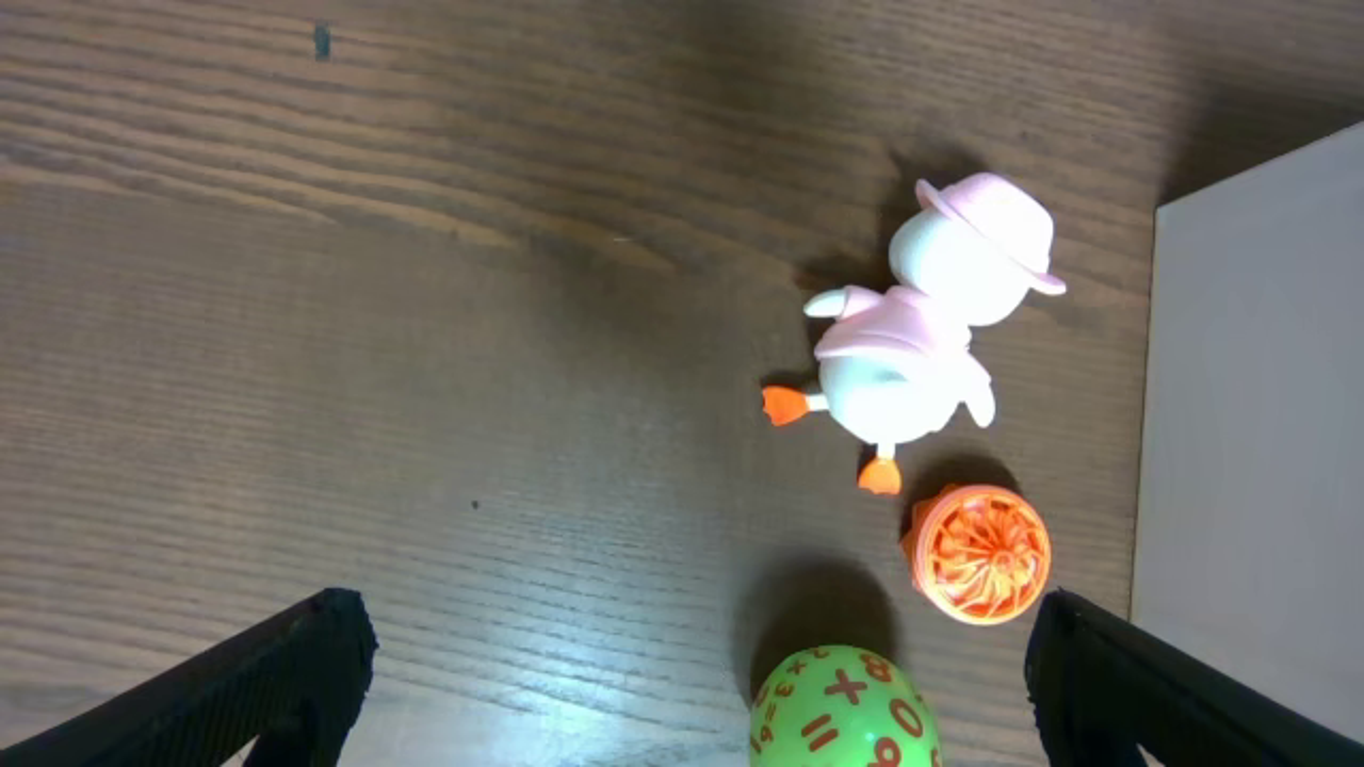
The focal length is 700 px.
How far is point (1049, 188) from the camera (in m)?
0.293
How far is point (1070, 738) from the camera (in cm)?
8.1
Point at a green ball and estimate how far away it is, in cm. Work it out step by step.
Location: (840, 710)
Edge pixels: (753, 706), (926, 706)
Size in pixels = 926 − 753 = 173 px
Physical size ≈ 5.8 cm
Distance from the camera = focal length × physical size ÷ size in pixels = 700 × 5.8 ÷ 173 = 23.5 cm
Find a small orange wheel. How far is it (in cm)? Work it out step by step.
Location: (977, 544)
Edge pixels: (910, 530), (1047, 576)
Size in pixels = √((1047 − 910)² + (576 − 530)²) = 145 px
Physical size ≈ 5.4 cm
Distance from the camera = focal length × physical size ÷ size in pixels = 700 × 5.4 ÷ 145 = 26.1 cm
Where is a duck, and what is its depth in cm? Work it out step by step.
Location: (902, 371)
Edge pixels: (849, 431), (1022, 191)
Size in pixels = √((1022 − 849)² + (431 − 191)²) = 296 px
Physical size ≈ 10.3 cm
Distance from the camera = focal length × physical size ÷ size in pixels = 700 × 10.3 ÷ 296 = 24.4 cm
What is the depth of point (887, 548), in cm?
28.0
